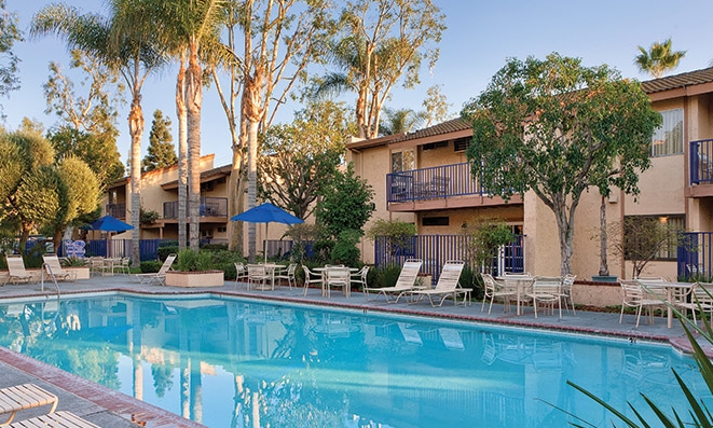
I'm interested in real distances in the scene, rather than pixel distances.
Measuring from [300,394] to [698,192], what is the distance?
12218 millimetres

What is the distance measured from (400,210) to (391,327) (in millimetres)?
9030

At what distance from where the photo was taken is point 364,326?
1324 centimetres

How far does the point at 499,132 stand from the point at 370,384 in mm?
8397

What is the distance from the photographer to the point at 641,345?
34.4 ft

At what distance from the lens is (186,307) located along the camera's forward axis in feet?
53.2

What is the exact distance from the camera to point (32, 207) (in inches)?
902

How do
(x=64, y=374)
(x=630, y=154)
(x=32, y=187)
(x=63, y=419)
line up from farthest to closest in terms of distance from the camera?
(x=32, y=187) → (x=630, y=154) → (x=64, y=374) → (x=63, y=419)

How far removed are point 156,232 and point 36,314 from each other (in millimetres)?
24270

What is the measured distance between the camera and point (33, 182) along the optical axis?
75.5 feet

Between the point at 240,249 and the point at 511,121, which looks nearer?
the point at 511,121

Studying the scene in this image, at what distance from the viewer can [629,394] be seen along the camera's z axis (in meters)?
7.77

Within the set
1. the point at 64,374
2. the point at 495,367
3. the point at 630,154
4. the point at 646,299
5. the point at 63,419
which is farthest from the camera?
the point at 630,154

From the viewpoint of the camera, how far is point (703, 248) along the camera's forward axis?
15.2m

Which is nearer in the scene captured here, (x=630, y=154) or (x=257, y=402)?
(x=257, y=402)

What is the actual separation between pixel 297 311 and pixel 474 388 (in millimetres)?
8268

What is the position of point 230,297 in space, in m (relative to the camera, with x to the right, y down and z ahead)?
(-3.99, 2.62, 17.68)

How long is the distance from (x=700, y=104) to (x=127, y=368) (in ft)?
51.7

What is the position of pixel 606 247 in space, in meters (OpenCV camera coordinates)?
(7.04, 0.95, 16.47)

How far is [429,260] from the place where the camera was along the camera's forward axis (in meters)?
19.5

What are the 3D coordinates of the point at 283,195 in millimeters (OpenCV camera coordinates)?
(-3348, -828, 25574)

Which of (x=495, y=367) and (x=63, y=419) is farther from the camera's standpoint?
(x=495, y=367)

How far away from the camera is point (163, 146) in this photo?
49.4m
